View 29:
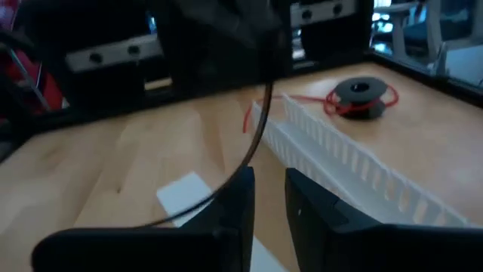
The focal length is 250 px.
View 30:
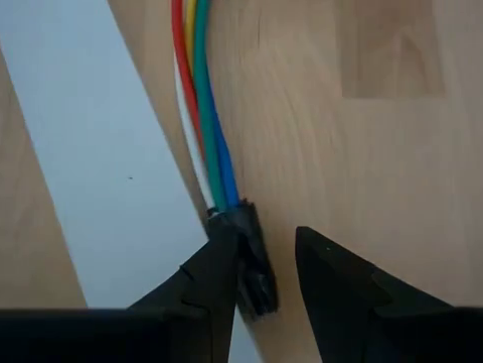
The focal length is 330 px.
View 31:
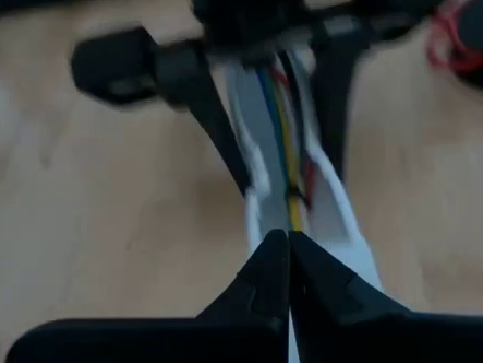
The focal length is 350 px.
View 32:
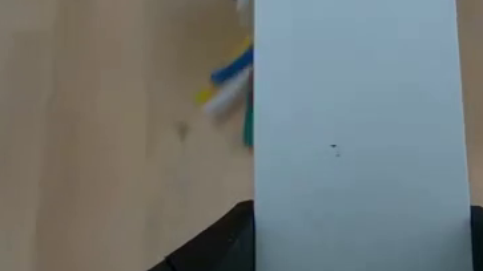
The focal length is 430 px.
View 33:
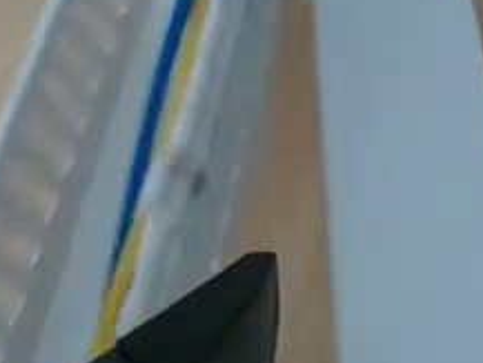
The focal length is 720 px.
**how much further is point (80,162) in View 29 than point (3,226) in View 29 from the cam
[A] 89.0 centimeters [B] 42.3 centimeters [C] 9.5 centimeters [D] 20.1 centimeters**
C

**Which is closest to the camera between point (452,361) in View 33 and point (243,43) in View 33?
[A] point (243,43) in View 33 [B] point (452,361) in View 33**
B

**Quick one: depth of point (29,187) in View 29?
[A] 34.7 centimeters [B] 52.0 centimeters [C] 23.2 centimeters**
A

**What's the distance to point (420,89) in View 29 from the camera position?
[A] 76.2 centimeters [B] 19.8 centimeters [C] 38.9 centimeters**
C

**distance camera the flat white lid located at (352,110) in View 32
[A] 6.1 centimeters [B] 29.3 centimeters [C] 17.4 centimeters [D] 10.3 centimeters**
D

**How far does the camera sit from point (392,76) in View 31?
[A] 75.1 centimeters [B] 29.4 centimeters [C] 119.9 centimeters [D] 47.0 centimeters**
B

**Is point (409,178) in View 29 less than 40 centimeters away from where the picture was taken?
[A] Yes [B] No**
A

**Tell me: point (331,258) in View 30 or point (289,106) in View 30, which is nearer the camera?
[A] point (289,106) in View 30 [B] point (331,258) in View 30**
B

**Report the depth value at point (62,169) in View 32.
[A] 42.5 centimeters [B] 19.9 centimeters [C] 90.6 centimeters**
B

